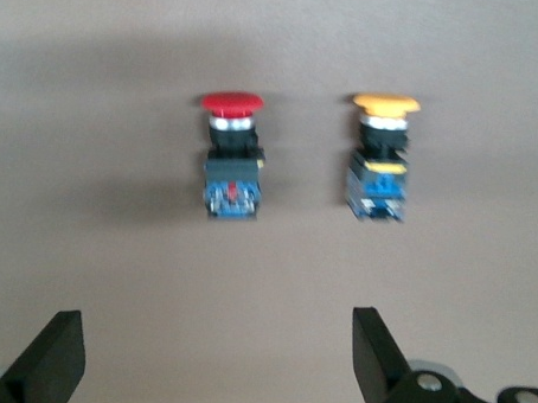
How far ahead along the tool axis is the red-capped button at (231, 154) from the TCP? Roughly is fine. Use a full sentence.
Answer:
Depth-wise, along the approach, the red-capped button at (231, 154) lies in front of the fingers by 13 cm.
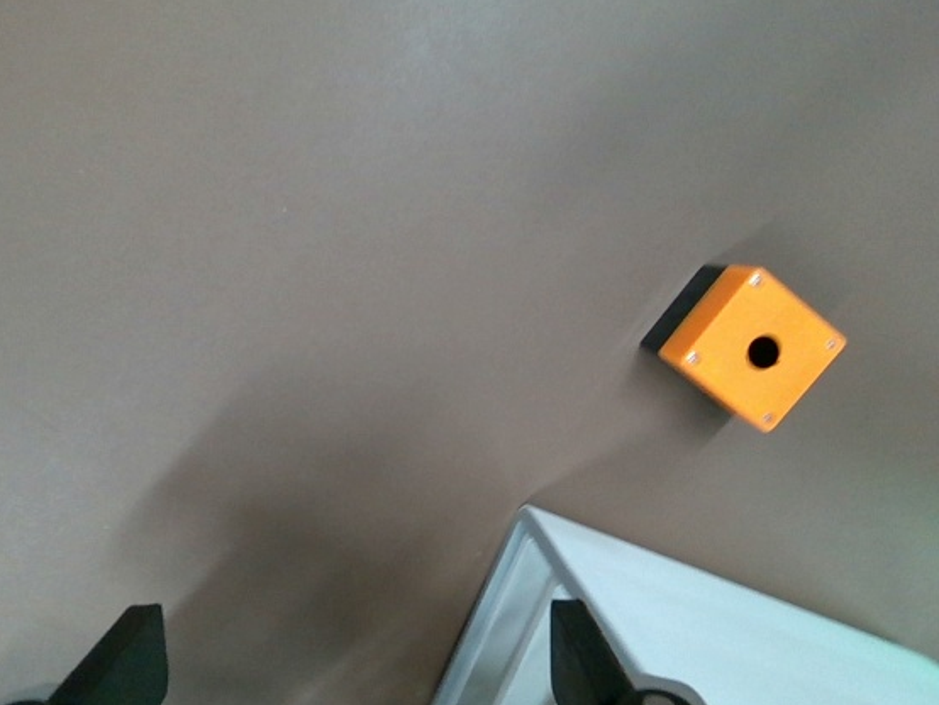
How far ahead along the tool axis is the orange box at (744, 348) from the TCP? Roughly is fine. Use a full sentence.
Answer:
Depth-wise, along the approach, the orange box at (744, 348) lies in front of the fingers by 24 cm.
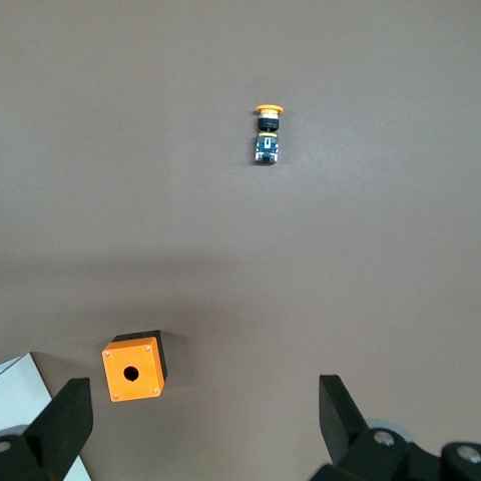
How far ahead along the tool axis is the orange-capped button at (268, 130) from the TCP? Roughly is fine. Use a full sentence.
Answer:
Depth-wise, along the approach, the orange-capped button at (268, 130) lies in front of the fingers by 40 cm.
